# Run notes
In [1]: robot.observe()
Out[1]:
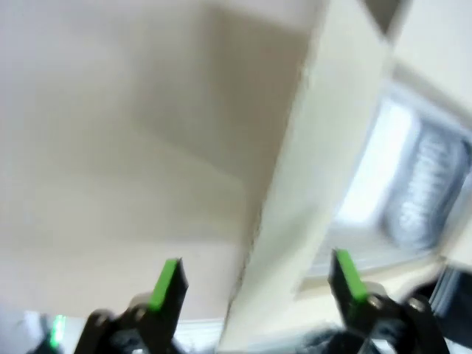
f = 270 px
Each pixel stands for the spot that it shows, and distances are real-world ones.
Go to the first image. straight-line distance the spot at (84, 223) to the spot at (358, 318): 28 cm
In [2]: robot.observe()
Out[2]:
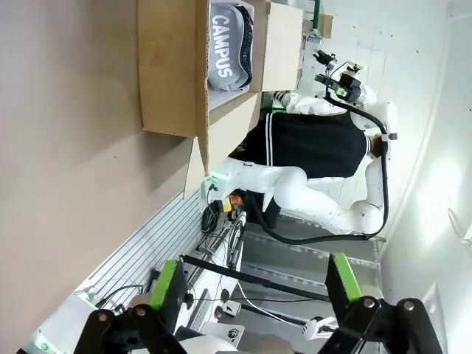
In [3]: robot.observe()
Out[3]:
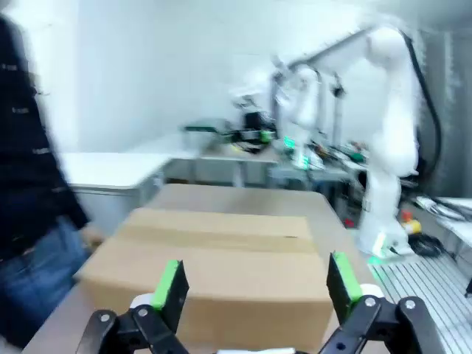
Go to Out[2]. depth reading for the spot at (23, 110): 21 cm
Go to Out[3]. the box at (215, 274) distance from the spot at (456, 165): 348 cm
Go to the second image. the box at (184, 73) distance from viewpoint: 34 cm
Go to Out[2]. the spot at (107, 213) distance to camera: 38 cm
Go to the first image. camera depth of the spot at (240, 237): 34 cm
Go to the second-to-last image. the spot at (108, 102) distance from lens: 33 cm
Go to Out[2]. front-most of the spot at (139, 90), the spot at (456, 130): the spot at (139, 90)
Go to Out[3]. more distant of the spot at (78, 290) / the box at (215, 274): the spot at (78, 290)
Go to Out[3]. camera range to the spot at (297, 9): 258 cm
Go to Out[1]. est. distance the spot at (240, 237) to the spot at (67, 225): 21 cm
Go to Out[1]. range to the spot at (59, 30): 17 cm
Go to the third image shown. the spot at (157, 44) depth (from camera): 267 cm
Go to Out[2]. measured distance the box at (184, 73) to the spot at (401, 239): 371 cm
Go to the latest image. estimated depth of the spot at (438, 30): 228 cm
